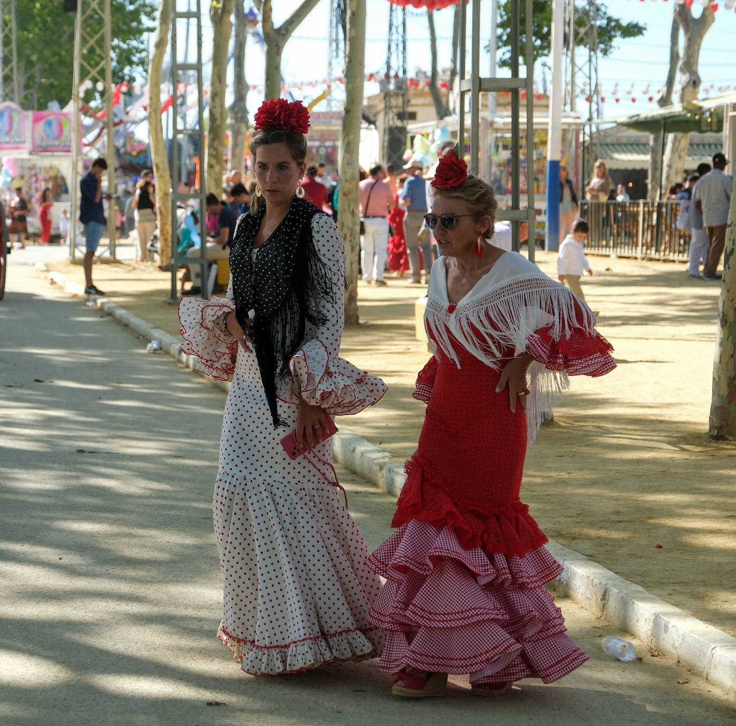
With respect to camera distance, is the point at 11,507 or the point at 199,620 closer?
the point at 199,620

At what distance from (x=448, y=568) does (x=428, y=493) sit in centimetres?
28

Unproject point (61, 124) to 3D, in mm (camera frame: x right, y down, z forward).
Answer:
(-11581, -9028, 43594)

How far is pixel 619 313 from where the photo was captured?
15.6 m

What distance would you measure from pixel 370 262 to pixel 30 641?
53.4 ft

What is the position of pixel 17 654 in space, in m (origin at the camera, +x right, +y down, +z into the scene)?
(-1.29, 1.07, 4.23)

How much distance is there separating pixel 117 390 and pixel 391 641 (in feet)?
22.3

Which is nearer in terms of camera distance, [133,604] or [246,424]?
[246,424]

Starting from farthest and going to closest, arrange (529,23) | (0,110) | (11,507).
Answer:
(0,110), (529,23), (11,507)

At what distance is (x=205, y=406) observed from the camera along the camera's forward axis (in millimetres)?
9695

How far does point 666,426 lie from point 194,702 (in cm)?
523

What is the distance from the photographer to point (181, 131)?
633 inches

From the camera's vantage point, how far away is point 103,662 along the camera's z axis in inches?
165

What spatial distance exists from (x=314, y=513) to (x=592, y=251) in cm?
2458

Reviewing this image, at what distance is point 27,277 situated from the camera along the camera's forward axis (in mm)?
23547

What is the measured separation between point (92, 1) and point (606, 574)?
72.1 feet

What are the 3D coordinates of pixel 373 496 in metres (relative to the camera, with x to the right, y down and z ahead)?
(0.03, 0.79, 6.81)

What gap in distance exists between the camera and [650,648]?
4.45m

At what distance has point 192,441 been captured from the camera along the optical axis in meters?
8.19

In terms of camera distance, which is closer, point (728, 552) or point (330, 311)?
point (330, 311)

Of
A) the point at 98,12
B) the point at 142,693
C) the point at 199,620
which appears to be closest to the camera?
the point at 142,693

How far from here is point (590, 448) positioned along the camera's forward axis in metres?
7.62

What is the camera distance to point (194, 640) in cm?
444
